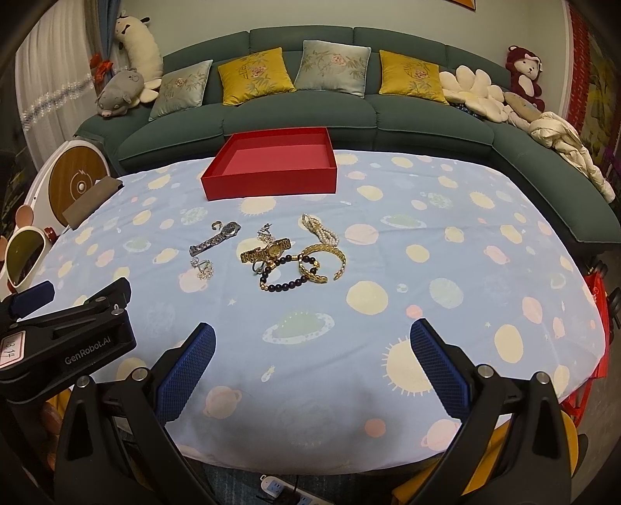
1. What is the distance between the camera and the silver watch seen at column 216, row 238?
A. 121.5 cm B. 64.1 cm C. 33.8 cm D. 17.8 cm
C
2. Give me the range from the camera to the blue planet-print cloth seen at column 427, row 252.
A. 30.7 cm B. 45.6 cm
A
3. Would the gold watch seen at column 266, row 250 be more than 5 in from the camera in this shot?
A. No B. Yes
B
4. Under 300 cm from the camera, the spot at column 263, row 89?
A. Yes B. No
A
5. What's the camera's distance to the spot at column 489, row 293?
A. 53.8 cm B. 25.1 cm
B
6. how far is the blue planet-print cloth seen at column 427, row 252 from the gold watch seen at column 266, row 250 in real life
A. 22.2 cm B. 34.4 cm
A
